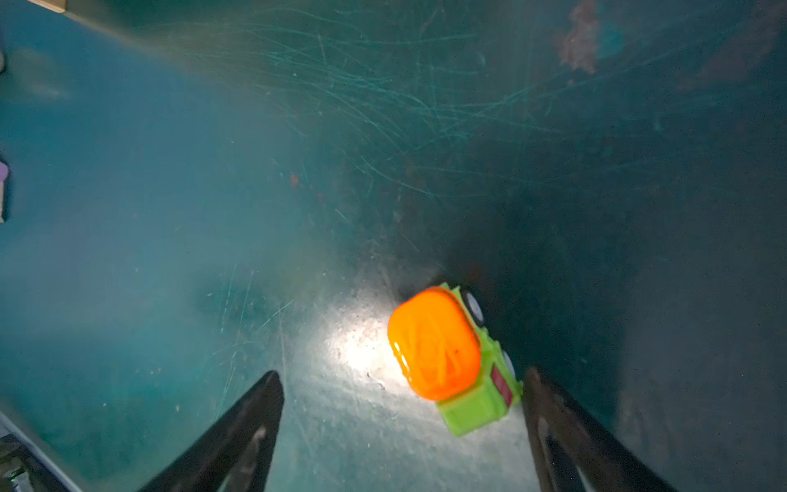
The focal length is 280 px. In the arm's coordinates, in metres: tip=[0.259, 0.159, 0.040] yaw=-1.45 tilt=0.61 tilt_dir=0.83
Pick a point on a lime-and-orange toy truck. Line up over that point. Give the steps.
Lime-and-orange toy truck: pixel (457, 370)
Going straight down, the gripper lands at: (396, 379)
Gap right in the image: about 0.021 m
Gap up in the image: about 0.008 m
Image right, in the arm's axes = (cos(yaw), sin(yaw)) = (cos(-1.45), sin(-1.45)) = (0.121, -0.993)
Image up, in the arm's axes = (-sin(yaw), cos(yaw)) = (0.993, 0.121)
Move = gap right * image right + gap up * image up = 0.021 * (0.121, -0.993) + 0.008 * (0.993, 0.121) = (0.010, -0.020) m
Goal = tip + move = (0.259, 0.159) + (0.010, -0.020) = (0.269, 0.139) m
Distance to move = sqrt(0.010^2 + (-0.020)^2) = 0.022 m
Lined up before the move (within 0.02 m)? 0.022 >= 0.02, so no
